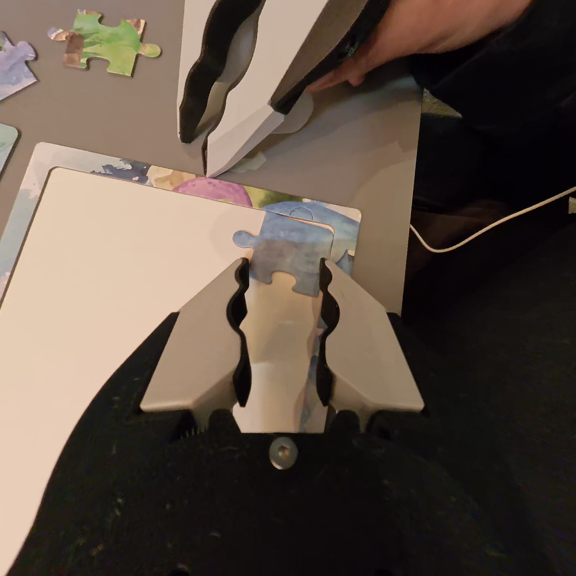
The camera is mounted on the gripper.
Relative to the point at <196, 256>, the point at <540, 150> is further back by 3 cm.
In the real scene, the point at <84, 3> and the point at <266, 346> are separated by 27 cm, point to point.
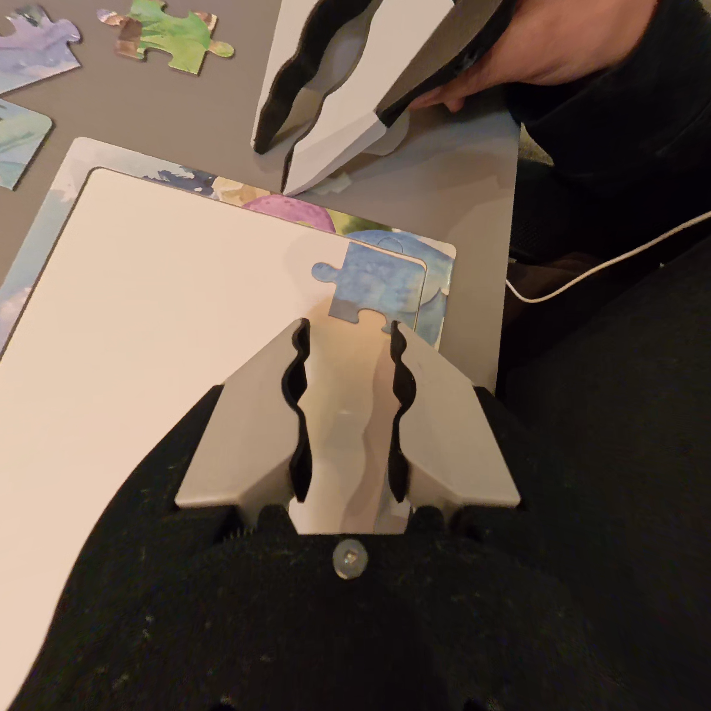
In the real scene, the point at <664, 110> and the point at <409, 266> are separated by 16 cm, point to point.
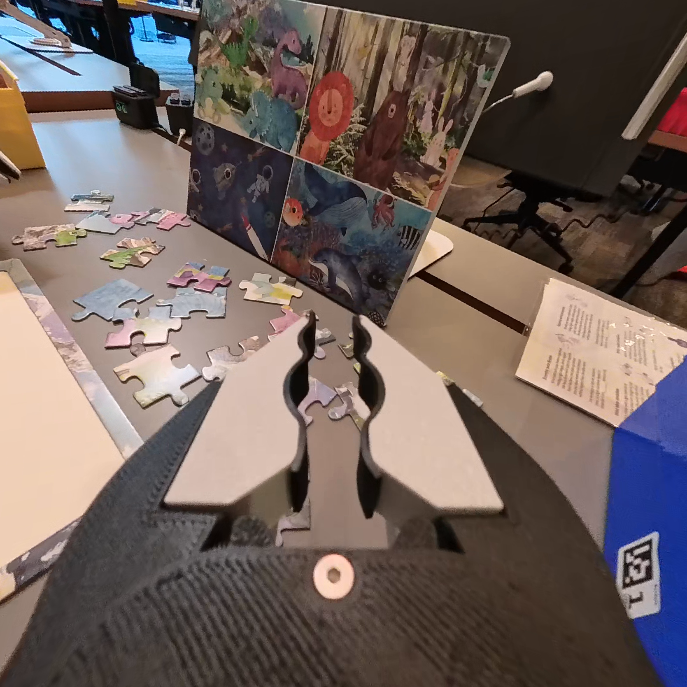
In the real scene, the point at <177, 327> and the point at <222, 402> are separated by 23 cm, point to point.
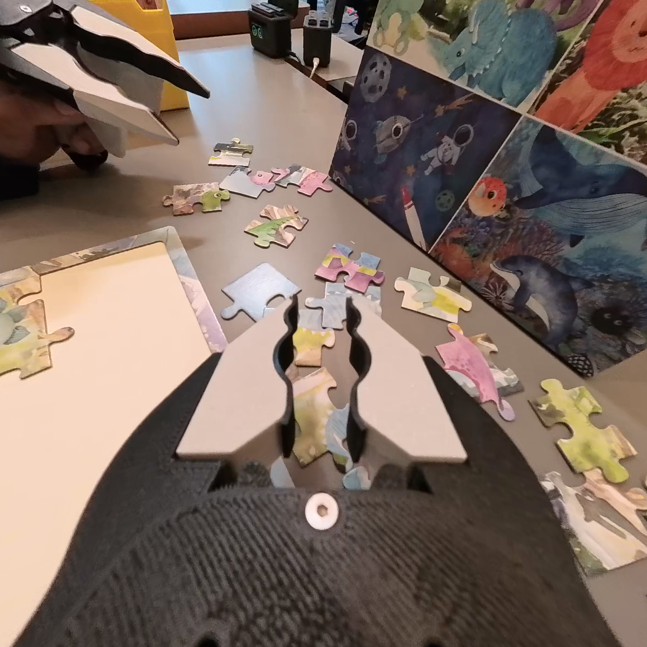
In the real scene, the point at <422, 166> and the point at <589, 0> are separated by 11 cm, point to point.
